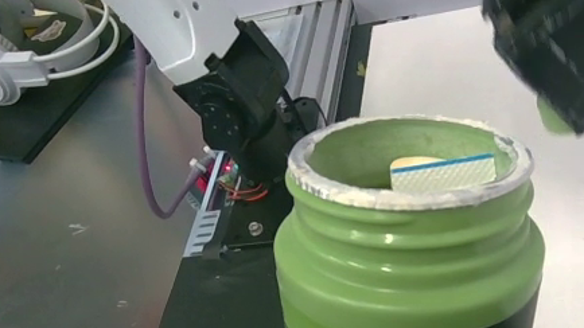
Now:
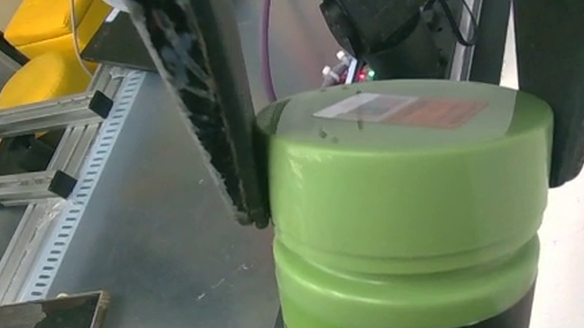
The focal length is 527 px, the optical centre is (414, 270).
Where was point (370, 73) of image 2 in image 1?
[235, 166]
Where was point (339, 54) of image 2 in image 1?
[206, 148]
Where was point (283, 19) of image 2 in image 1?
[153, 115]
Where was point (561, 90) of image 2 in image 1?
moved
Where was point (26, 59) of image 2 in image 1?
out of view
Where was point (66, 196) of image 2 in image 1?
out of view
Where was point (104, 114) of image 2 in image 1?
out of view
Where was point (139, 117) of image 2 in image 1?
out of view
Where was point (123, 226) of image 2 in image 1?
out of view
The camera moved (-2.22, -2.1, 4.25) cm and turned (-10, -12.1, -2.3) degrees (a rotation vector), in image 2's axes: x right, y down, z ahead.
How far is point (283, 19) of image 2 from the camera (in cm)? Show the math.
Same point in image 1: (153, 115)
Lens distortion: small
Corrected for the turn = (153, 115) rotated by (10, 12.1, 2.3) degrees = (276, 17)
Shift in x = 276 - 283 = -7 px, too small to triangulate
Estimated depth ≈ 63.4 cm
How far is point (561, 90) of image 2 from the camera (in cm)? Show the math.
Same point in image 1: it moved, so can't triangulate
Estimated depth ≈ 8.6 cm
